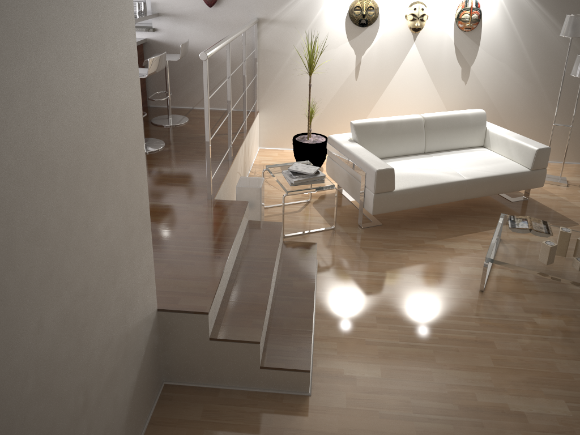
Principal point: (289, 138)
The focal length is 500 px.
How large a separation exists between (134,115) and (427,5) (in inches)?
158

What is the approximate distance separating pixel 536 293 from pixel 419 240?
0.90 m

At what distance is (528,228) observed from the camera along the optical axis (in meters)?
3.54

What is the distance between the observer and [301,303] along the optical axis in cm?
293

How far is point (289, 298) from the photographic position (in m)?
2.97

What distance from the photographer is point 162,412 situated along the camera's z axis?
2.37m

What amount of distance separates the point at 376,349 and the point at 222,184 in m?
1.67

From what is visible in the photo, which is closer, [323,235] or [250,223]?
[250,223]

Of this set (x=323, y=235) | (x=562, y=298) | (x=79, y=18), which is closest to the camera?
(x=79, y=18)

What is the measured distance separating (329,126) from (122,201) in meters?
3.95

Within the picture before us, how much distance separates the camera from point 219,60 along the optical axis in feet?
18.2

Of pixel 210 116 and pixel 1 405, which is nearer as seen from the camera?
pixel 1 405

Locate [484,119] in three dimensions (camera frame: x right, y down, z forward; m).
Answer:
(1.91, -0.18, 4.86)

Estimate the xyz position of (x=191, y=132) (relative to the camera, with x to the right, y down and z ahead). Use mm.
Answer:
(-979, -53, 4915)

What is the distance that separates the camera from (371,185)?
12.7 feet

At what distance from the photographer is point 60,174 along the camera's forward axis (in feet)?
4.77

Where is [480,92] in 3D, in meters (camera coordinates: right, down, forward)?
(2.08, -0.50, 5.42)

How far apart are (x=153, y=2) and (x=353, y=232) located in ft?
10.8

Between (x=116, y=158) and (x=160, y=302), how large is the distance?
0.95m

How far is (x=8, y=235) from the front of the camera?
1.23m

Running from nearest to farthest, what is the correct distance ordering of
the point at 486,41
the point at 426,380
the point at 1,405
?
the point at 1,405 → the point at 426,380 → the point at 486,41

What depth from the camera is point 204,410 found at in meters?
2.39

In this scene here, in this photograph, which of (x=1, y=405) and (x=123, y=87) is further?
(x=123, y=87)
